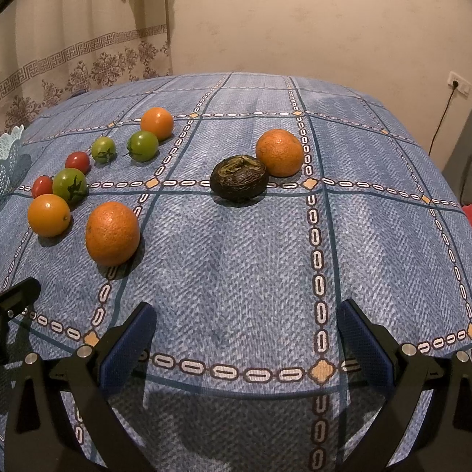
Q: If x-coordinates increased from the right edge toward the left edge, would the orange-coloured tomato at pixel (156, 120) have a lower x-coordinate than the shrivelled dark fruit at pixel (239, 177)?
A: no
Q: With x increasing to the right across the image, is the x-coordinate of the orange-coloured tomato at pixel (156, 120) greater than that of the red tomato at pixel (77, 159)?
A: yes
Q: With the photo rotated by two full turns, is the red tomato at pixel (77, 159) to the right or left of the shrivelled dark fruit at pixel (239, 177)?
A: left
